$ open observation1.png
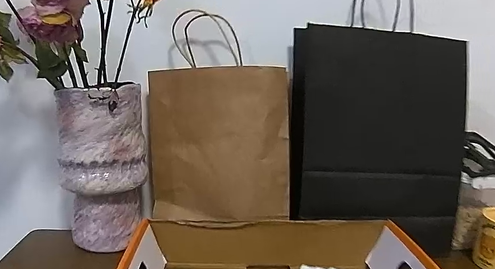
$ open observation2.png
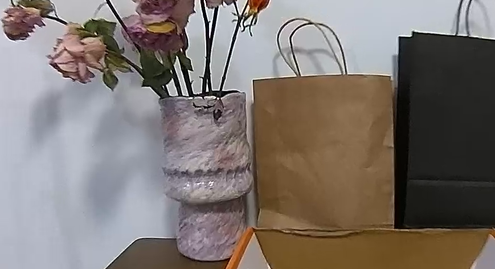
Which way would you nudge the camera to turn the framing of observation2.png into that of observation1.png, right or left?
right
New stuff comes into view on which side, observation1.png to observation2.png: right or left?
left
